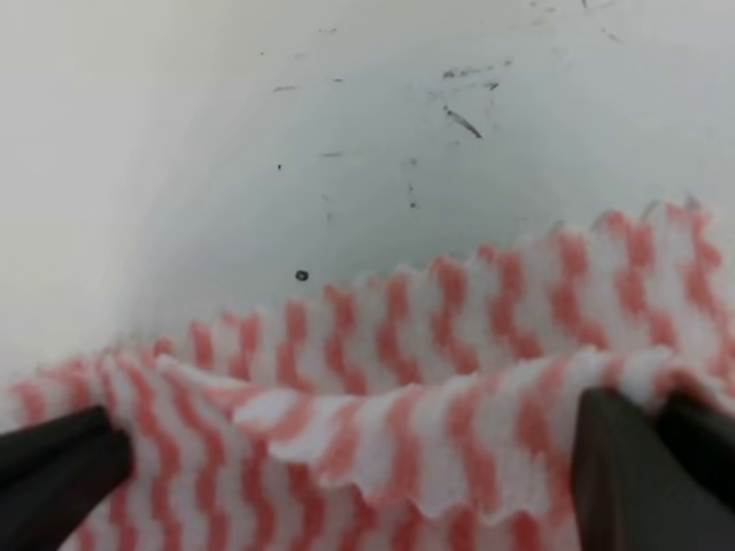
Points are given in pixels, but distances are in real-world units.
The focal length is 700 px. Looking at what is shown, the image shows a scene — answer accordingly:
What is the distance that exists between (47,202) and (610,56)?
6.91 inches

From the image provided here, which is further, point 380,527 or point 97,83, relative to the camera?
point 97,83

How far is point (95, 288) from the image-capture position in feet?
0.71

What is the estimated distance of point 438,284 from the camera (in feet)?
0.56

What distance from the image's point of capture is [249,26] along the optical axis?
217mm

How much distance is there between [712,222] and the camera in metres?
0.16

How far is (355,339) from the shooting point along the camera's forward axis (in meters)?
0.18

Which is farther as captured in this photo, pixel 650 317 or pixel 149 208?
pixel 149 208

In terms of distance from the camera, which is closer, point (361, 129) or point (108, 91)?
point (361, 129)

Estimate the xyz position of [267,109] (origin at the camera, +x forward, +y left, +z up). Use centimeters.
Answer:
(20.8, 2.6, 5.6)

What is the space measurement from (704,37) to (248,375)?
0.14m

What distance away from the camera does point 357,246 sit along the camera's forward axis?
188 millimetres

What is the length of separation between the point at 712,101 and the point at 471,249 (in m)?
0.06

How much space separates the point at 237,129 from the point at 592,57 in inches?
3.98

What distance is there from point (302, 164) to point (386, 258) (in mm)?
40

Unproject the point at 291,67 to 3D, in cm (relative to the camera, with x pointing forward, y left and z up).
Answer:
(20.8, 1.9, 6.8)

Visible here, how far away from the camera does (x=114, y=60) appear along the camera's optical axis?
23.3 cm

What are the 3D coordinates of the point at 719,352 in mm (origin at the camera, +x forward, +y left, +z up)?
(134, -69, -11)

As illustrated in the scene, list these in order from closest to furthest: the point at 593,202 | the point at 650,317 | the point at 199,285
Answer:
the point at 650,317
the point at 593,202
the point at 199,285

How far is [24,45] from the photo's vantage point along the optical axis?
0.25m

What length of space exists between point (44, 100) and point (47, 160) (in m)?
0.02

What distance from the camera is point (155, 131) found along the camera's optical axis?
221 mm

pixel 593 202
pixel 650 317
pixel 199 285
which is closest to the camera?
pixel 650 317
